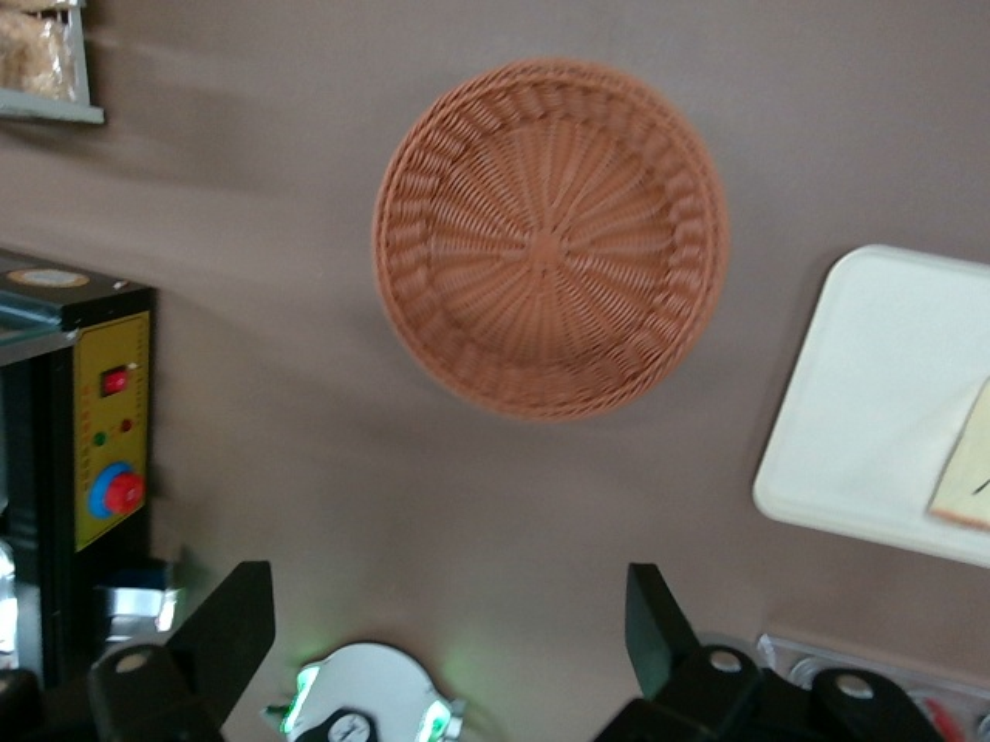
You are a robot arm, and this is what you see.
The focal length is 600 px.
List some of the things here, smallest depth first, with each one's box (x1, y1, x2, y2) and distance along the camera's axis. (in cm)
- black and yellow machine: [0, 250, 155, 686], 51.7 cm
- round wicker basket: [373, 59, 729, 420], 53.5 cm
- white plastic tray: [755, 246, 990, 566], 54.0 cm
- clear plastic container: [756, 634, 990, 742], 62.6 cm

